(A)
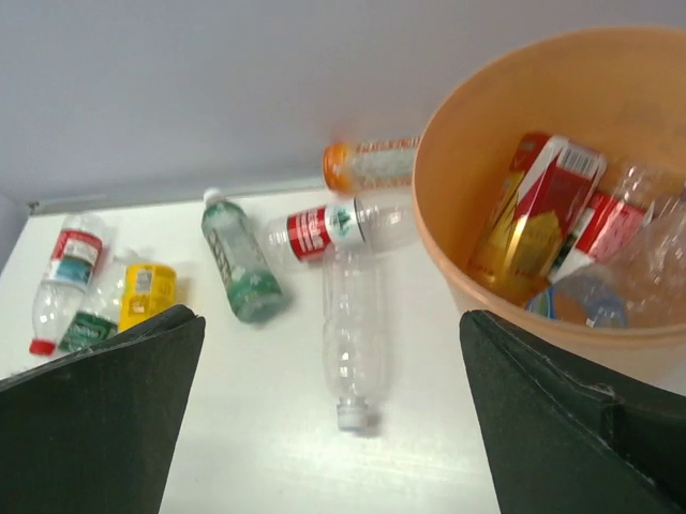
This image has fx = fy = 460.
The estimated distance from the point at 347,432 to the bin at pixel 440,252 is 29.1 centimetres.
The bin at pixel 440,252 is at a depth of 28.9 centimetres.
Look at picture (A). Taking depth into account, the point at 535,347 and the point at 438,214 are 26.7 centimetres apart.
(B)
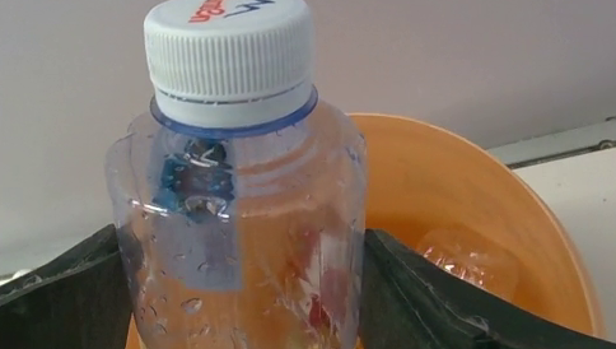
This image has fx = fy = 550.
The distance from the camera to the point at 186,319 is 10.8 centimetres.
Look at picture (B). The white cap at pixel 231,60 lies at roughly 9.3 centimetres from the camera.
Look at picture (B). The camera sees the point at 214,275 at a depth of 10.4 centimetres.
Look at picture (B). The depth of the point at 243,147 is 10.0 centimetres.
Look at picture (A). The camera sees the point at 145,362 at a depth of 10.5 centimetres.
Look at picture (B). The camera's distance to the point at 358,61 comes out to 43.6 centimetres.
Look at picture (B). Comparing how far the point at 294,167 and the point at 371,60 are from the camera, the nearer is the point at 294,167.
